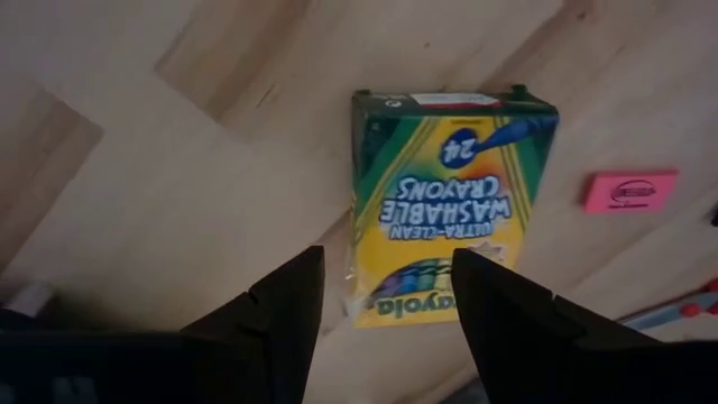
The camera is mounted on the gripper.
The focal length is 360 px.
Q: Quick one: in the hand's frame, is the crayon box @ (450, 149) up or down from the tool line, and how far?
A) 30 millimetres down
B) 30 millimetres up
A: B)
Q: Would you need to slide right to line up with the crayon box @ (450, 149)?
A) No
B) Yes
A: B)
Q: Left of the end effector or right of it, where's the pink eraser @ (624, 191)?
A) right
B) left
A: A)
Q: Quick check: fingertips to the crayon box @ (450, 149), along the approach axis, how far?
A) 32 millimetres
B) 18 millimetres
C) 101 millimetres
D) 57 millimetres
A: A)
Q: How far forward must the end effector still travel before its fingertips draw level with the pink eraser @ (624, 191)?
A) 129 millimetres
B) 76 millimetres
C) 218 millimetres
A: B)
